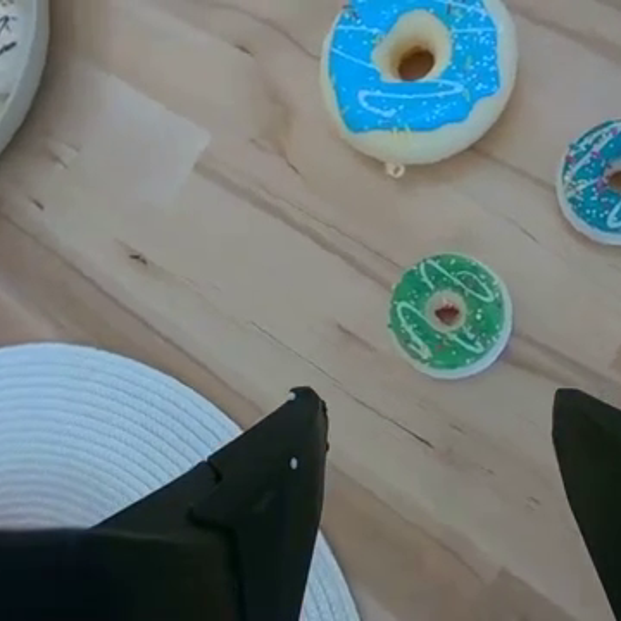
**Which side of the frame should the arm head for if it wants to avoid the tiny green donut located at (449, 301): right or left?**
left

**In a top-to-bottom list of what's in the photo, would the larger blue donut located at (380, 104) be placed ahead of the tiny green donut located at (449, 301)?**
yes

